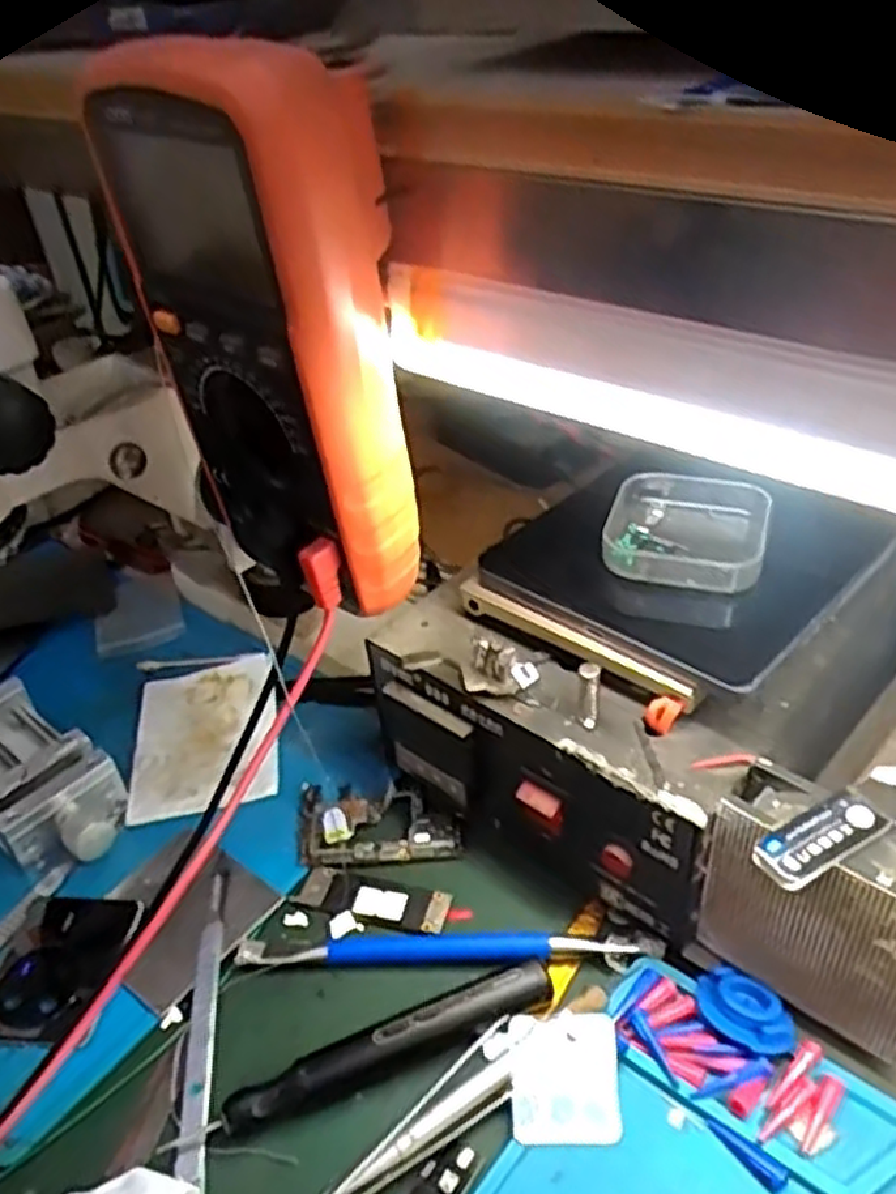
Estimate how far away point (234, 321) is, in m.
0.270
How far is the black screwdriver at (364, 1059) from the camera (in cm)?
33.7
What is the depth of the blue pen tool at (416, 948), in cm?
37.4
